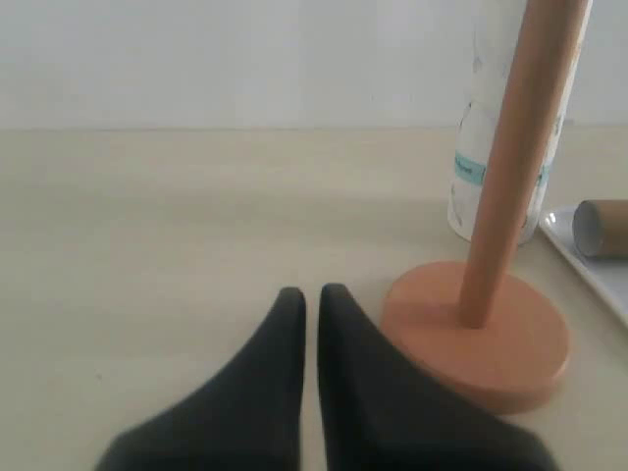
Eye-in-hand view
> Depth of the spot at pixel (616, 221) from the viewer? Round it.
40cm
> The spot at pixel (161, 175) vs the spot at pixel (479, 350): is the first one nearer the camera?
No
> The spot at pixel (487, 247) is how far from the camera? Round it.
29cm
